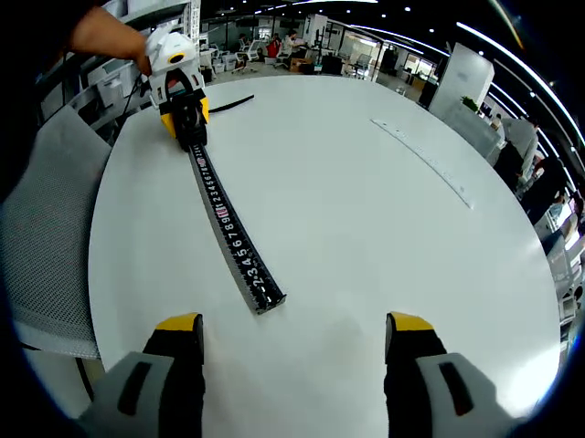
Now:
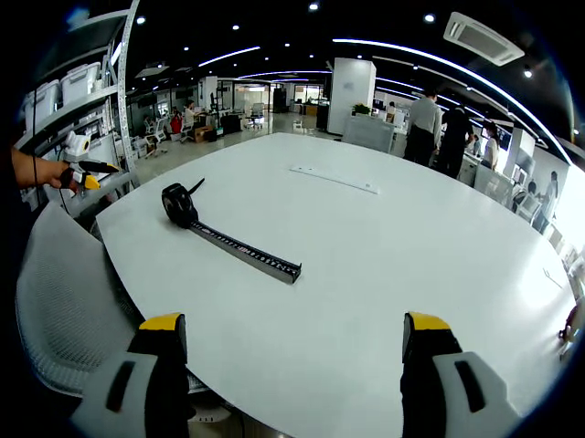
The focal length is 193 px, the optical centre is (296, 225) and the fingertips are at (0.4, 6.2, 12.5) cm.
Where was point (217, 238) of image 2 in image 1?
[204, 180]
